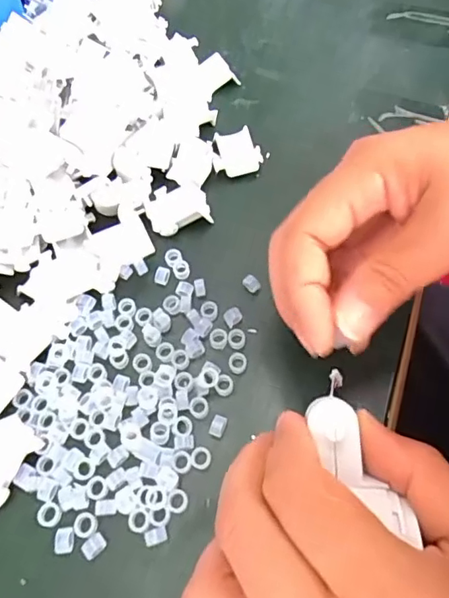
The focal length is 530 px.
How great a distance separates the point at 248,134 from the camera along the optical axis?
12.14 inches

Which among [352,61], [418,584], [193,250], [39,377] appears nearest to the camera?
[418,584]

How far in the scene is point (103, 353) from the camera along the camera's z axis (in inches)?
10.57

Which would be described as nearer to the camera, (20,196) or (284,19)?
(20,196)

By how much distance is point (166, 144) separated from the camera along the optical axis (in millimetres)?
306

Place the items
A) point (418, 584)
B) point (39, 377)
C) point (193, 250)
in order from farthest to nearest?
1. point (193, 250)
2. point (39, 377)
3. point (418, 584)

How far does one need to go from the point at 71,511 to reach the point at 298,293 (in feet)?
0.44

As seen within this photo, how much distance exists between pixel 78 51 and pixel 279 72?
136mm

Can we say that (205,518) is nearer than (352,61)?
Yes

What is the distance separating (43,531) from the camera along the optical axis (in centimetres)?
24.1

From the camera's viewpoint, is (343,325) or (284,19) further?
(284,19)

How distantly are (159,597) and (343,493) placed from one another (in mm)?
105

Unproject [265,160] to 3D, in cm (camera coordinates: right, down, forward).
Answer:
(2.5, -8.7, 31.6)

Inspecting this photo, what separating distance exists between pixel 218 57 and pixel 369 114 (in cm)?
11.0

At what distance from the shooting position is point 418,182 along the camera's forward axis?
195mm

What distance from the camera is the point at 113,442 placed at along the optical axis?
25.3 cm

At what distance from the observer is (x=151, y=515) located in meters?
0.24

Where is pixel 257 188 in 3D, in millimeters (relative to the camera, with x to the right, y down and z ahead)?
(20, -68, 313)

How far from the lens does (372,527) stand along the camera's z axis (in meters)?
0.16

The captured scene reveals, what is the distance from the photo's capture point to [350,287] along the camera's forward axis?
206 millimetres

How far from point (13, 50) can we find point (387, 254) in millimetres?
265

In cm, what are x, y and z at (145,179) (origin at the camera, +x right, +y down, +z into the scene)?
(-4.4, -6.9, 29.0)

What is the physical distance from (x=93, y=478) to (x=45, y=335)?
0.07 m
